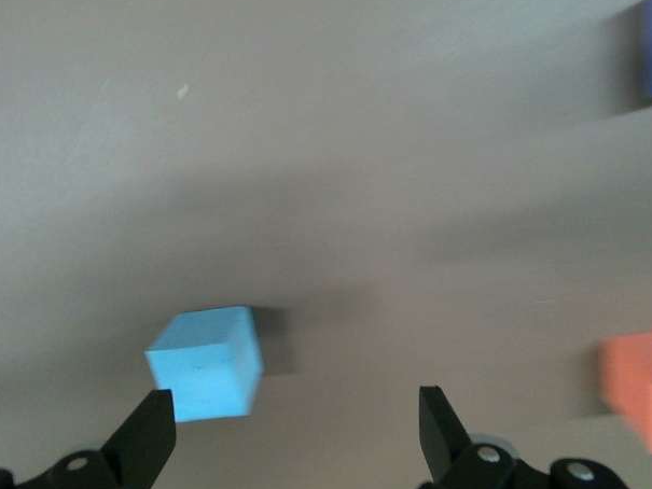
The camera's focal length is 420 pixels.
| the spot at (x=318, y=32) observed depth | 27.4 cm |
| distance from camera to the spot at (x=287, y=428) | 37.5 cm |
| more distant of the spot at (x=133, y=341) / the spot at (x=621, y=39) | The spot at (x=133, y=341) |
